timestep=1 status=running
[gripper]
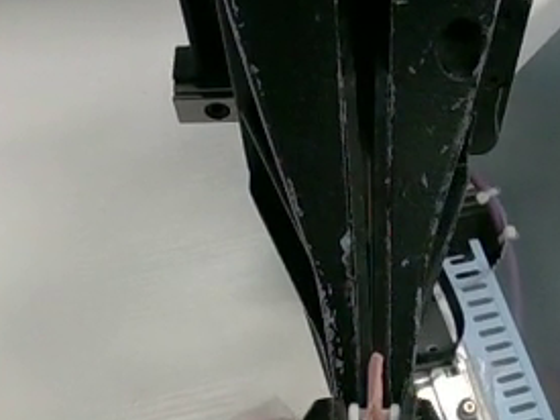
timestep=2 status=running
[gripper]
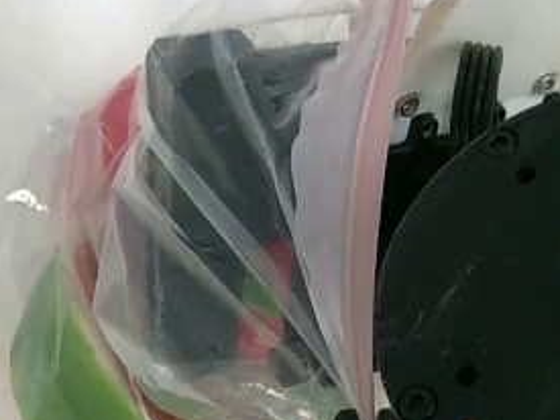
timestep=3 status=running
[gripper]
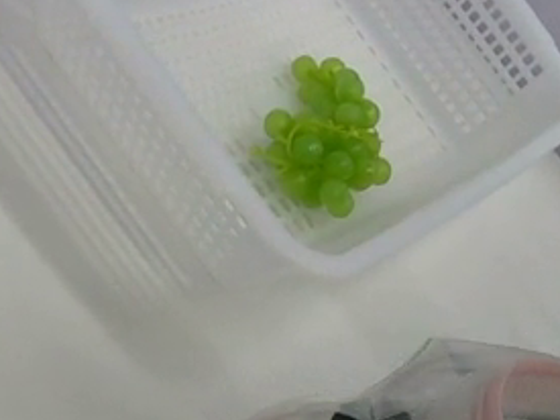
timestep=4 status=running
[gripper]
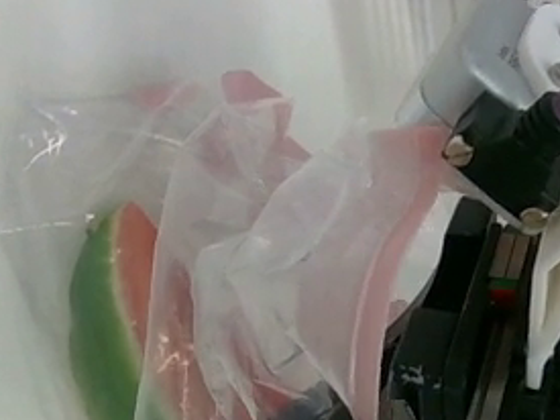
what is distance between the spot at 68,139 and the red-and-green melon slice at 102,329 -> 7.0 cm
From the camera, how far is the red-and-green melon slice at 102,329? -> 28.7 cm
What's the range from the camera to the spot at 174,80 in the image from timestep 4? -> 32.8 cm
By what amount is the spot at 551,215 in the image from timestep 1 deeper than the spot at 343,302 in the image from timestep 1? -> 41.7 cm
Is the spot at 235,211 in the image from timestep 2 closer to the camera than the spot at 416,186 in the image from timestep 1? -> no
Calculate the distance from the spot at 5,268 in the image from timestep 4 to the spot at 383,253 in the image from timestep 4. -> 18.2 cm
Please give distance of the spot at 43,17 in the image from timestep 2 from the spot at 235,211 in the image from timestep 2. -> 21.9 cm
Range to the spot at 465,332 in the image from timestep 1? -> 50.5 cm
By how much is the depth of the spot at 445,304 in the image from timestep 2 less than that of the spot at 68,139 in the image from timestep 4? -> 19.9 cm
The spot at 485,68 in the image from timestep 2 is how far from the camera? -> 15.9 cm
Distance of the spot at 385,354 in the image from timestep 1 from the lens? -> 14.3 cm
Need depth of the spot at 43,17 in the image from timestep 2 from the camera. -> 35.7 cm
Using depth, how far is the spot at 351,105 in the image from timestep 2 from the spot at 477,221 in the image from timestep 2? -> 5.4 cm
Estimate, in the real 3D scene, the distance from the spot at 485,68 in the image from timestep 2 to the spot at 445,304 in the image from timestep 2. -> 7.1 cm
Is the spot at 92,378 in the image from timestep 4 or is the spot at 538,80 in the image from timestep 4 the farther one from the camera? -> the spot at 92,378 in the image from timestep 4
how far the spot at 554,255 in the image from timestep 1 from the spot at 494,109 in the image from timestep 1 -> 40.1 cm
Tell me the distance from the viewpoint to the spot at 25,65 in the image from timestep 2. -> 34.9 cm
